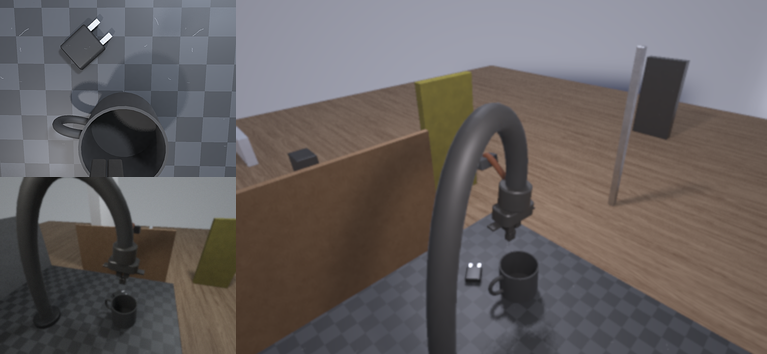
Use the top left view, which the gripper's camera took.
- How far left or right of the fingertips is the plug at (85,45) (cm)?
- 2.7cm to the left
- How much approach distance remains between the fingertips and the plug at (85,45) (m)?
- 0.138m
